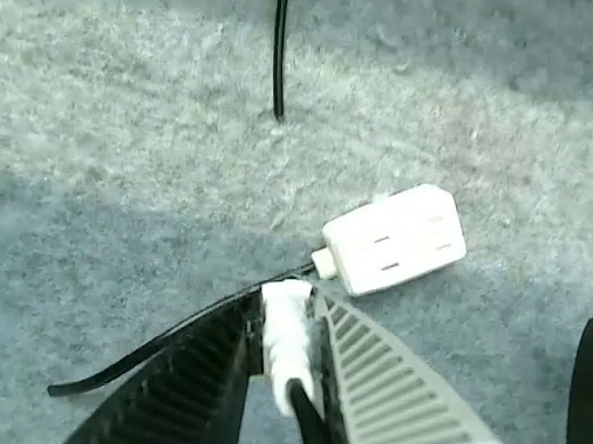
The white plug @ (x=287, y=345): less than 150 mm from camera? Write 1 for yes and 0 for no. 1
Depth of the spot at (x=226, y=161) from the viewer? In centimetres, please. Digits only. 20.5
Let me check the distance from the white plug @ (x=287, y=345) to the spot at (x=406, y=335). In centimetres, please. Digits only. 12.4
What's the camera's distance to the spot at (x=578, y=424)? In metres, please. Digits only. 0.169
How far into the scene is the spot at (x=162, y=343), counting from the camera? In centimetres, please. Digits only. 21.8
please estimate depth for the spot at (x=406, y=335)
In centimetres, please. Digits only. 23.1
